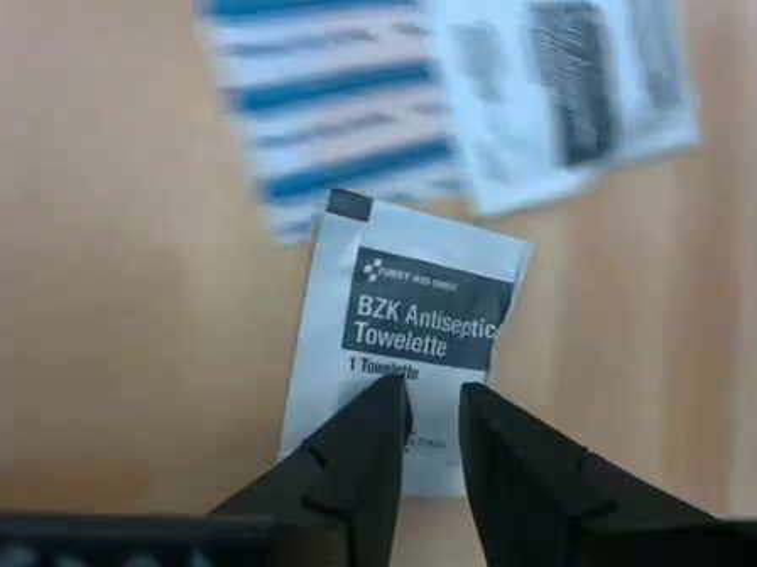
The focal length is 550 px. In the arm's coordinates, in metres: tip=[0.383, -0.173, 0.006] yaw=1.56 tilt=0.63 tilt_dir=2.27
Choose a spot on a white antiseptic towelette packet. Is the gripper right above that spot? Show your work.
White antiseptic towelette packet: pixel (416, 313)
Going straight down, the gripper lands at: (420, 403)
Error right in the image: about -0.004 m
Error up in the image: about 0.018 m
Image right, in the arm's axes = (cos(yaw), sin(yaw)) = (cos(1.56), sin(1.56)) = (0.011, 1.000)
Image up, in the arm's axes = (-sin(yaw), cos(yaw)) = (-1.000, 0.011)
Move = error right * image right + error up * image up = -0.004 * (0.011, 1.000) + 0.018 * (-1.000, 0.011) = (-0.018, -0.004) m
Goal = tip + move = (0.383, -0.173) + (-0.018, -0.004) = (0.365, -0.177) m
Length of the move = sqrt((-0.018)^2 + (-0.004)^2) = 0.018 m
Lined up (within 0.02 m)? 0.018 < 0.02, so yes
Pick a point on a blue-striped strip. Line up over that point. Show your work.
Blue-striped strip: pixel (332, 102)
Going straight down, the gripper lands at: (420, 403)
Error right in the image: about -0.023 m
Error up in the image: about 0.054 m
Image right, in the arm's axes = (cos(yaw), sin(yaw)) = (cos(1.56), sin(1.56)) = (0.011, 1.000)
Image up, in the arm's axes = (-sin(yaw), cos(yaw)) = (-1.000, 0.011)
Move = error right * image right + error up * image up = -0.023 * (0.011, 1.000) + 0.054 * (-1.000, 0.011) = (-0.054, -0.022) m
Goal = tip + move = (0.383, -0.173) + (-0.054, -0.022) = (0.329, -0.195) m
Length of the move = sqrt((-0.054)^2 + (-0.022)^2) = 0.058 m
Lined up before moving (within 0.02 m)? 0.058 >= 0.02, so no
